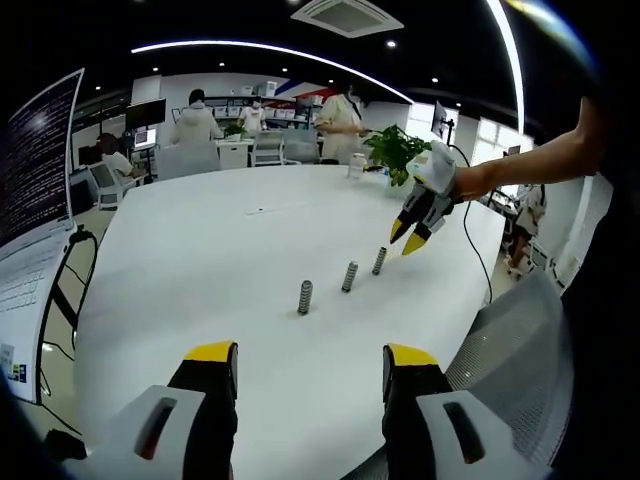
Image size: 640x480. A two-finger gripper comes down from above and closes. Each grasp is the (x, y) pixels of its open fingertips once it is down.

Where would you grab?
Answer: [[339, 277], [360, 278]]

